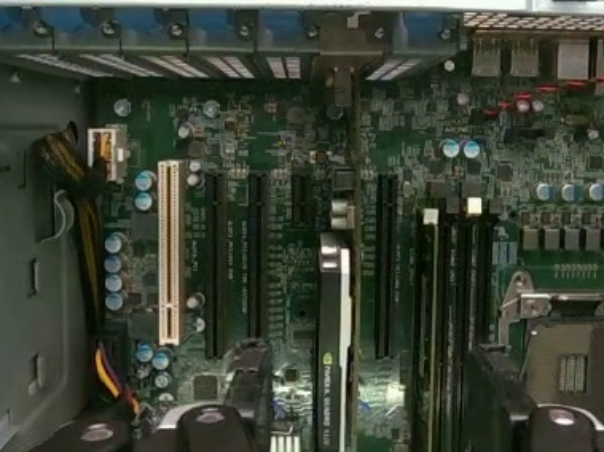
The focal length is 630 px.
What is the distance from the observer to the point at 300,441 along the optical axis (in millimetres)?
320

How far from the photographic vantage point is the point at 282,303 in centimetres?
31.0

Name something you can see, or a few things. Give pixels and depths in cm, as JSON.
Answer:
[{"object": "thin dark gpu card", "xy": [332, 349], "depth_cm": 23.2}, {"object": "green motherboard", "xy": [462, 198], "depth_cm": 29.0}]

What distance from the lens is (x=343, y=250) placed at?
0.235m

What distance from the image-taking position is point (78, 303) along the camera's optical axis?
0.299 metres

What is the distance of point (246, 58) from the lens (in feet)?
0.672

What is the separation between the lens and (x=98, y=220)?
293 millimetres

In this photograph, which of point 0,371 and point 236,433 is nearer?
point 236,433

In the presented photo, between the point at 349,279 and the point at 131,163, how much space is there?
0.399ft

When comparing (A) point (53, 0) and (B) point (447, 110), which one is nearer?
(A) point (53, 0)

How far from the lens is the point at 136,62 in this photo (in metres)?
0.218

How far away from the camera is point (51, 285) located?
0.879ft

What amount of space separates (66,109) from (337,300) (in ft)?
0.474

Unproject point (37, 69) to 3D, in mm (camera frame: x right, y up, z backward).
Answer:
(-100, 59, -236)

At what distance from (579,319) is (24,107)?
0.268 m

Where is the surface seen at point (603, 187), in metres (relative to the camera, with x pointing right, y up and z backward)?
(0.147, 0.019, -0.299)

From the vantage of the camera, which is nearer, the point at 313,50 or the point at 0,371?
the point at 313,50

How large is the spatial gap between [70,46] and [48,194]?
0.091 metres
